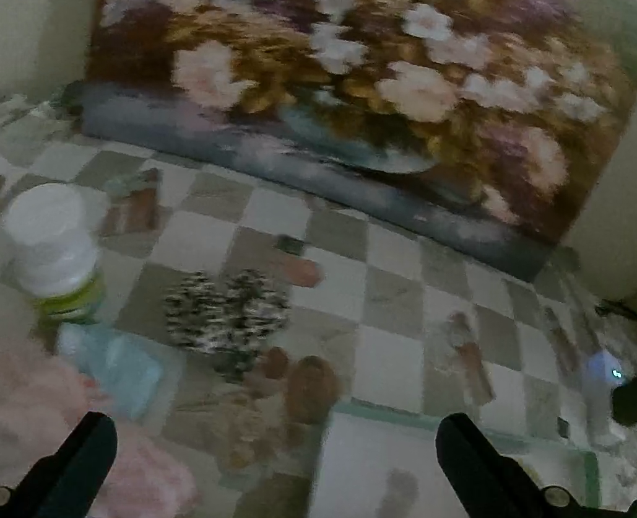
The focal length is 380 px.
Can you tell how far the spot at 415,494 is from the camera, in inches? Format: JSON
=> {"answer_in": 9.1}
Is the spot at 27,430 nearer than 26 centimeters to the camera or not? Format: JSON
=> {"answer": true}
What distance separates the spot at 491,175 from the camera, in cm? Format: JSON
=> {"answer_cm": 38.6}
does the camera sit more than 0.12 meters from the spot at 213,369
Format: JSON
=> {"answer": true}
